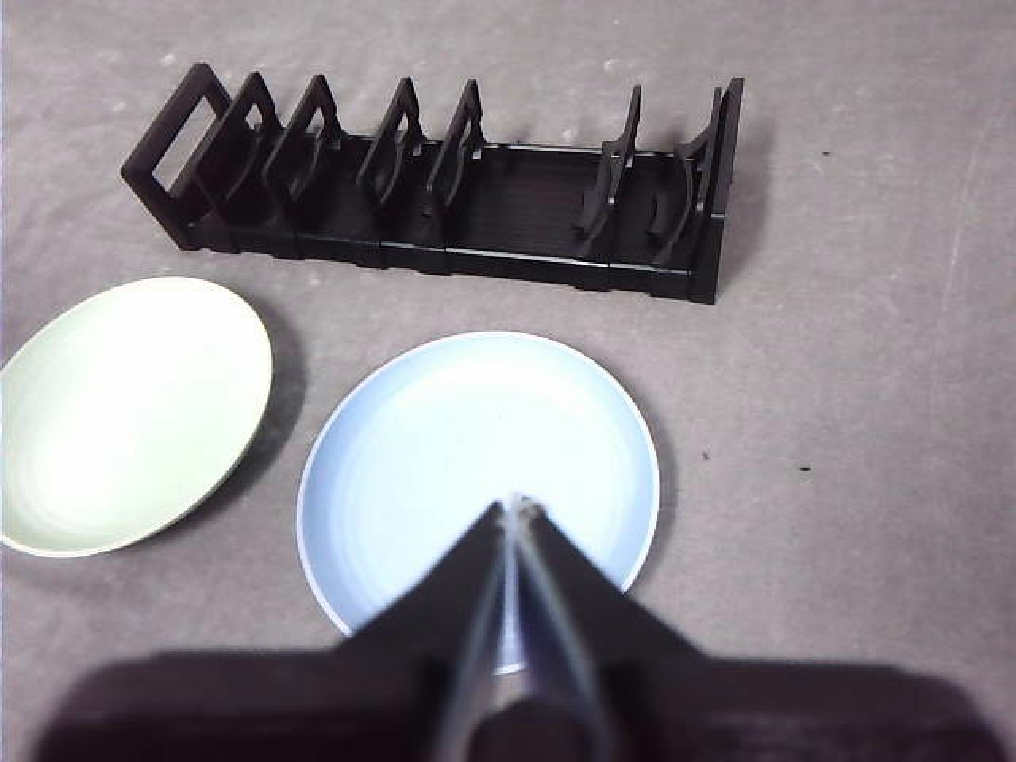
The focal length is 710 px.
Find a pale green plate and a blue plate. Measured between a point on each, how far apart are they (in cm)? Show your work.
Pale green plate: pixel (135, 397), depth ≈ 48.3 cm
Blue plate: pixel (478, 419), depth ≈ 43.8 cm
Difference in the image plane ≈ 23.3 cm
Depth difference = 48.3 − 43.8 = 4.5 cm
Total distance = √(difference in the image plane² + depth difference²) = √(23.3² + 4.5²) = 23.7 cm
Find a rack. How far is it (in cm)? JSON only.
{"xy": [615, 215], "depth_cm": 44.9}
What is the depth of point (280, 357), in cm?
48.6
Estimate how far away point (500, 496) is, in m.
0.410
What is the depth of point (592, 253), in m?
0.462
